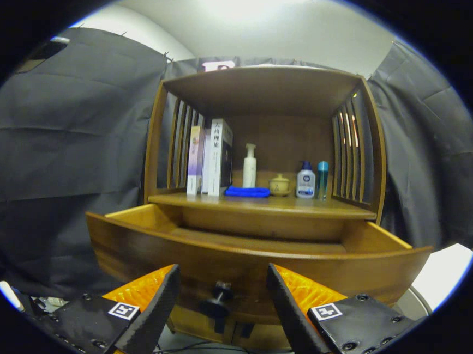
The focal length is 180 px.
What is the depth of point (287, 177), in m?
0.66
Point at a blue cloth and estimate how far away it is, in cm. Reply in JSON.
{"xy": [237, 191], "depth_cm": 54.3}
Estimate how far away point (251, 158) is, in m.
0.59
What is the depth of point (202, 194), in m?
0.56
